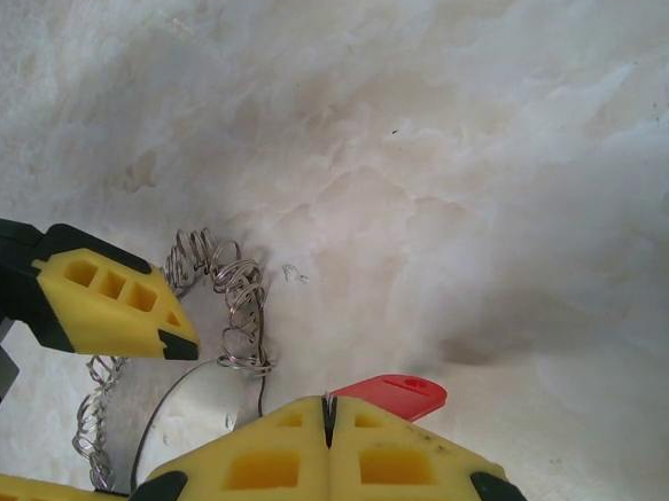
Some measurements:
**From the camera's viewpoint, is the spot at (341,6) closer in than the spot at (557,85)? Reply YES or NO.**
NO

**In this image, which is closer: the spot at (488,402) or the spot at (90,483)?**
the spot at (488,402)

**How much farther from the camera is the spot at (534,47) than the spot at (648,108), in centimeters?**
2.2 centimeters

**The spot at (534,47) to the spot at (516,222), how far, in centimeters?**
5.6 centimeters

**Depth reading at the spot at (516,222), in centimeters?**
13.9 centimeters

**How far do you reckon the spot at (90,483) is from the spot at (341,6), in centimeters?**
31.7 centimeters

